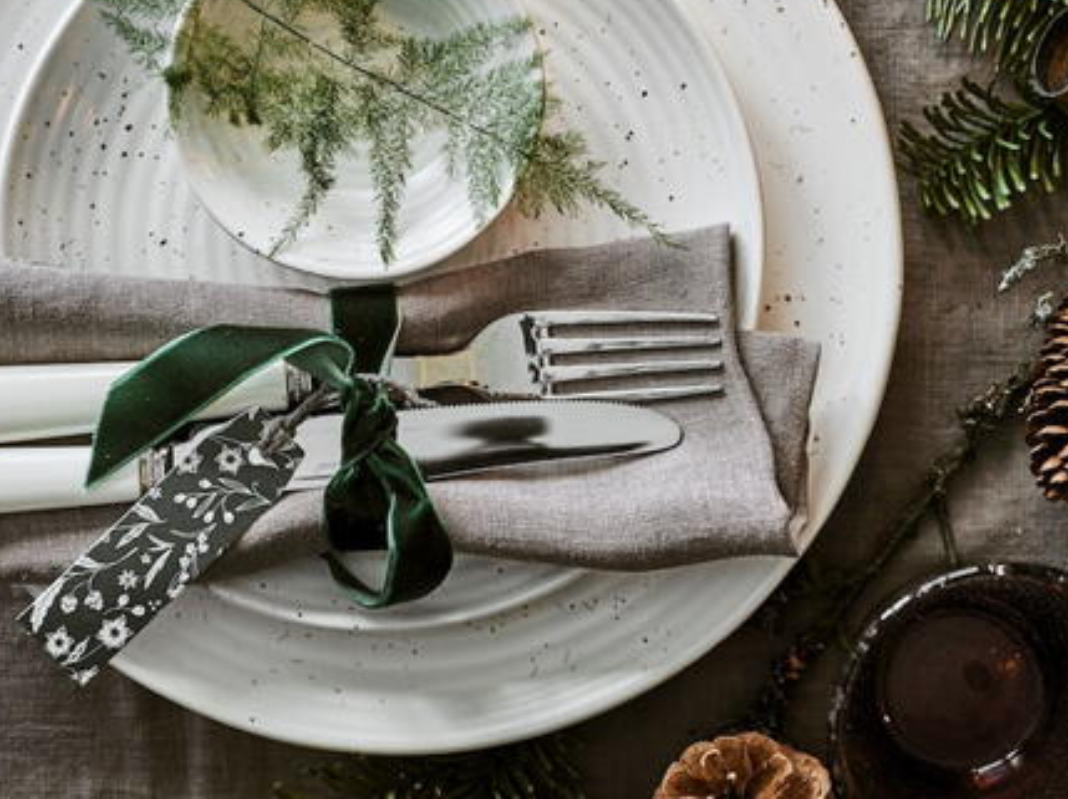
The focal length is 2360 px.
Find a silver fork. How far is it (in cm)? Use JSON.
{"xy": [581, 357], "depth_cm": 65.7}
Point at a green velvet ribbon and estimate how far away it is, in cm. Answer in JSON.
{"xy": [367, 439], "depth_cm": 63.6}
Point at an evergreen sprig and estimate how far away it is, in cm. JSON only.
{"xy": [344, 48], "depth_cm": 66.3}
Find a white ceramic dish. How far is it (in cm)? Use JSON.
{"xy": [578, 75], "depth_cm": 66.8}
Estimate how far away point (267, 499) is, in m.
0.640
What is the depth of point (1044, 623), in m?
0.678
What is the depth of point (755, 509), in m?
0.644
